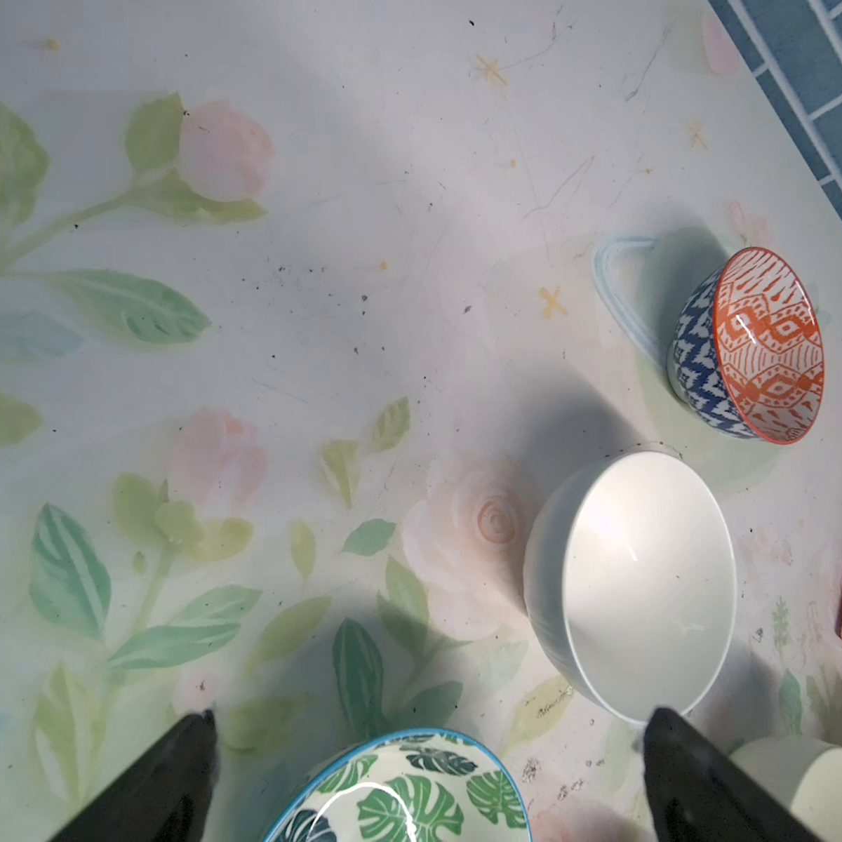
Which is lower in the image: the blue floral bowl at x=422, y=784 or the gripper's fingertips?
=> The blue floral bowl at x=422, y=784 is lower in the image.
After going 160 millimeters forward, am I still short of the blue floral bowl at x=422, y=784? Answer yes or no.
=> No.
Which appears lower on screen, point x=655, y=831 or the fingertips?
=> In the camera image, point x=655, y=831 appears lower than the fingertips.
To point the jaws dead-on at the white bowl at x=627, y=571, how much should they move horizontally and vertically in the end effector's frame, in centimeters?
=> Shift 11.9 centimeters right and 10.1 centimeters down.
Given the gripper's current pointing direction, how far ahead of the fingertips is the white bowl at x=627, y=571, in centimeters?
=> Something like 15.9 centimeters.
